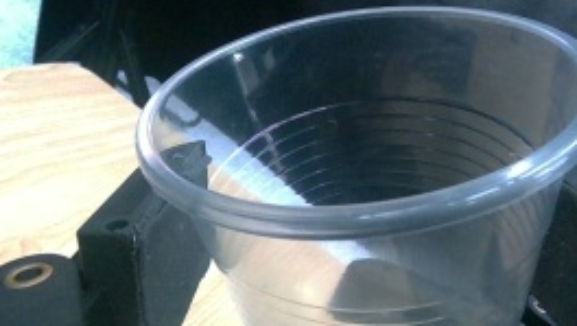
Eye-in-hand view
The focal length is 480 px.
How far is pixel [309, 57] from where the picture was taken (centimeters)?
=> ~12.7 cm
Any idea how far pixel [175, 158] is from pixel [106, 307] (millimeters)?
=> ~26 mm
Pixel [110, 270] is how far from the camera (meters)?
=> ~0.075 m
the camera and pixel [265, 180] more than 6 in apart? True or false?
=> false
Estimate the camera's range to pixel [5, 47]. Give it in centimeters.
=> ~160.7 cm
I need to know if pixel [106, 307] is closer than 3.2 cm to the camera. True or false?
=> false
